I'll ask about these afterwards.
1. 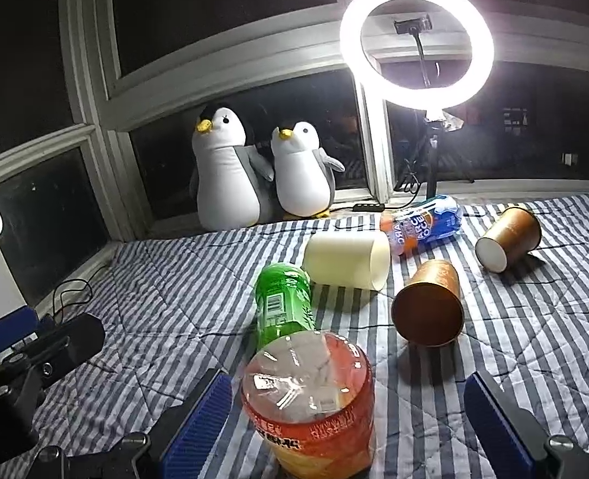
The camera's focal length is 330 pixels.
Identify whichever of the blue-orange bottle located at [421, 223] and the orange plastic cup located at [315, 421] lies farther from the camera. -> the blue-orange bottle
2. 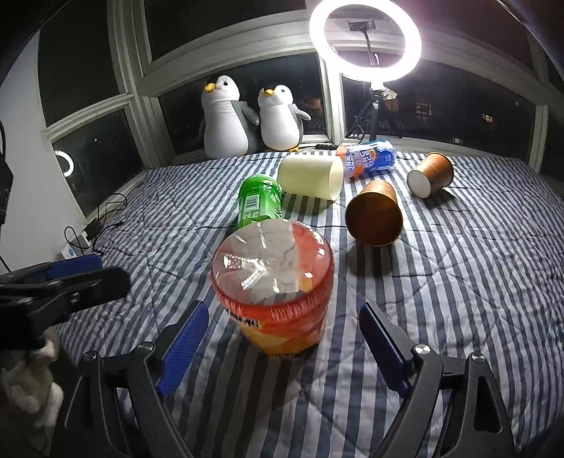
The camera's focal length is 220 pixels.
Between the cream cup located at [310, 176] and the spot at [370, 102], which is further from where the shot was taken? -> the spot at [370, 102]
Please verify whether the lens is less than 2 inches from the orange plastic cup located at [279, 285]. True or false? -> false
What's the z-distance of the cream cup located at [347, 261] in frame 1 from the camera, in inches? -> 15.9 inches
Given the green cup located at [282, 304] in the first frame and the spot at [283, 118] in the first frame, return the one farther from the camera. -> the spot at [283, 118] in the first frame
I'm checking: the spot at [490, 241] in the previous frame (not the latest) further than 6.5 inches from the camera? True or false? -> true
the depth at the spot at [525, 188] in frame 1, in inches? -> 25.7 inches
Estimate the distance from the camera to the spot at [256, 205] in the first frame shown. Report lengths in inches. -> 29.1 inches
